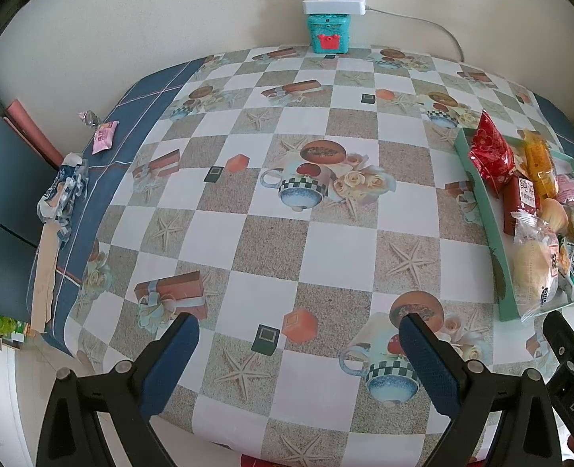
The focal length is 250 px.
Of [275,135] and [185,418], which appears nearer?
[185,418]

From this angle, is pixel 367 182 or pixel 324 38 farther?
pixel 324 38

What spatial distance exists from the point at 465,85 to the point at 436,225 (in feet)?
1.118

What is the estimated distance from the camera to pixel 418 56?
0.351 m

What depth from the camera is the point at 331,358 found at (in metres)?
0.173

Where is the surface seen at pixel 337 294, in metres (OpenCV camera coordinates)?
(0.043, 0.052, 0.201)

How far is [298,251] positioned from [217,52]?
22.46 inches

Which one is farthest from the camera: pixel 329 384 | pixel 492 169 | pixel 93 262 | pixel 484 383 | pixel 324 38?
pixel 324 38

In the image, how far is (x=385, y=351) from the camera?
168 millimetres

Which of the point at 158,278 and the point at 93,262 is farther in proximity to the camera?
the point at 93,262

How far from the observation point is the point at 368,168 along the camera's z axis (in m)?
0.252

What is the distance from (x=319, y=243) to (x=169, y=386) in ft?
0.582

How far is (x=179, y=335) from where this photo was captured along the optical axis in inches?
3.34

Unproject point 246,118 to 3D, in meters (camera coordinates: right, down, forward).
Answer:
(-0.060, -0.166, 0.323)

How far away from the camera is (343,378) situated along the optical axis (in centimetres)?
16.3

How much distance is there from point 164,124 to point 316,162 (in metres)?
0.295

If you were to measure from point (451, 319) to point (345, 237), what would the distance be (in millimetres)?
127

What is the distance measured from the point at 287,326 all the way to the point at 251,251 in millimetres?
80

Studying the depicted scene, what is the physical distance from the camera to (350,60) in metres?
0.366

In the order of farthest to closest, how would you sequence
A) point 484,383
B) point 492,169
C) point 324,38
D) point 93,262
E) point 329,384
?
1. point 324,38
2. point 93,262
3. point 492,169
4. point 329,384
5. point 484,383

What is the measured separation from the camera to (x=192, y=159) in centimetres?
30.6

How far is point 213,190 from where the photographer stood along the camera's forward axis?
274 mm

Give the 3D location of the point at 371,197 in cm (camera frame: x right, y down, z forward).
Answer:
(8.5, -3.7, 23.5)
